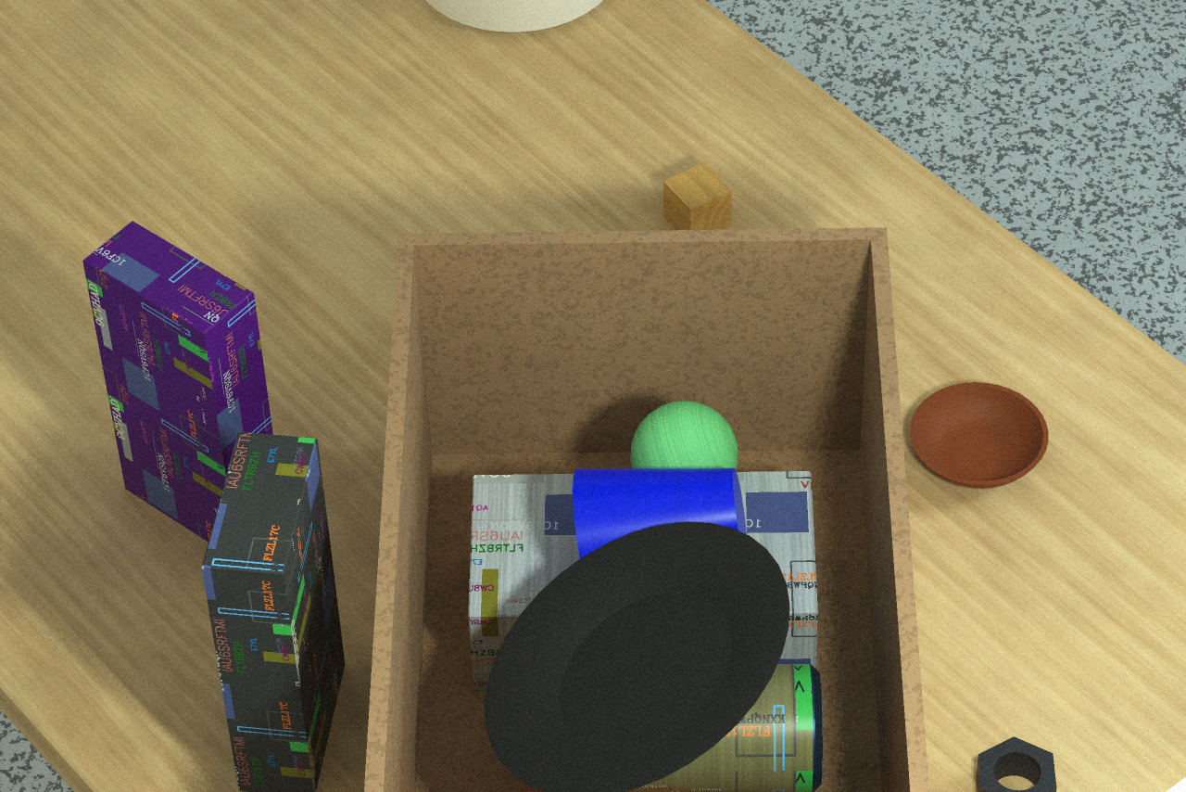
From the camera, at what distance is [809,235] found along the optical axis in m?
1.821

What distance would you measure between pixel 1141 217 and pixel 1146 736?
4.002 feet

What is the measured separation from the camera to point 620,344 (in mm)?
1878

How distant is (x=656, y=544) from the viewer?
1721 mm

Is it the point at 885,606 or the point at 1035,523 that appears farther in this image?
the point at 1035,523

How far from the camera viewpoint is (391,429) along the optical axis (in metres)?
1.733

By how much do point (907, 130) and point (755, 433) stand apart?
1157 millimetres

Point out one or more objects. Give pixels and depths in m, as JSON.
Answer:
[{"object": "cube", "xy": [698, 200], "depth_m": 2.042}, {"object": "ball", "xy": [684, 439], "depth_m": 1.784}]

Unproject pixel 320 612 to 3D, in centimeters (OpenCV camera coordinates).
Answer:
(-14.0, 11.1, 176.0)

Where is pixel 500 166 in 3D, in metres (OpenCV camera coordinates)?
(-0.057, -0.141, 2.108)

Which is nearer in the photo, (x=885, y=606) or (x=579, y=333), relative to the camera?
(x=885, y=606)

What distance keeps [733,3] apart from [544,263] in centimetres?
137.3

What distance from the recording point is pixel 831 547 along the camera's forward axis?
6.207ft

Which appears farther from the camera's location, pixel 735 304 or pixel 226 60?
pixel 226 60

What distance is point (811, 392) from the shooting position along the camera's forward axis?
6.252 feet

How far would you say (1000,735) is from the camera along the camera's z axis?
1.806 metres

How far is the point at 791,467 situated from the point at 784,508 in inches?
4.44

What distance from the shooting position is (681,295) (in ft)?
6.067
